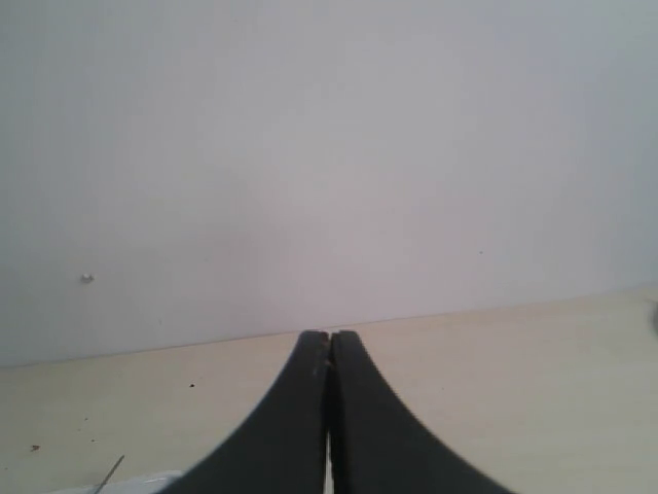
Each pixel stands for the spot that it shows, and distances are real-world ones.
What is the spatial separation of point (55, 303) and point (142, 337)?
13.4 centimetres

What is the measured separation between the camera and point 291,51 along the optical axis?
603 millimetres

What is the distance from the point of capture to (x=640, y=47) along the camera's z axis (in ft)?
1.878

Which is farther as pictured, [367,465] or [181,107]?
[181,107]

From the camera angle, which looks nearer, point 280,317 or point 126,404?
point 126,404

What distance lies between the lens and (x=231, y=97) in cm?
62.6

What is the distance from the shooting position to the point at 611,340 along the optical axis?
556 millimetres

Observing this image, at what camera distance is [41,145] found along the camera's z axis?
0.667 metres

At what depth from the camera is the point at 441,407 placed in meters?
0.493

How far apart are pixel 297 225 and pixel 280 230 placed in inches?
0.97

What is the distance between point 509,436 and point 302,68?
447 millimetres

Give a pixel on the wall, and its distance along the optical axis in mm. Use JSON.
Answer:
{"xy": [309, 154], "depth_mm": 642}

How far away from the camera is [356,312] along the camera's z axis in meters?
0.711

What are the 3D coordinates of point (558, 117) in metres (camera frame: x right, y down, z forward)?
(0.274, -0.130, 0.604)

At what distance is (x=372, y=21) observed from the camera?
1.918 feet

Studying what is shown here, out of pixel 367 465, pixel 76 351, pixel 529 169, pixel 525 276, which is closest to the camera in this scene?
pixel 367 465

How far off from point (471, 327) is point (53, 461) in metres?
0.493

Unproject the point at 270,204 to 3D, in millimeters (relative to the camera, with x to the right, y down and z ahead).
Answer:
(-75, -31, 668)
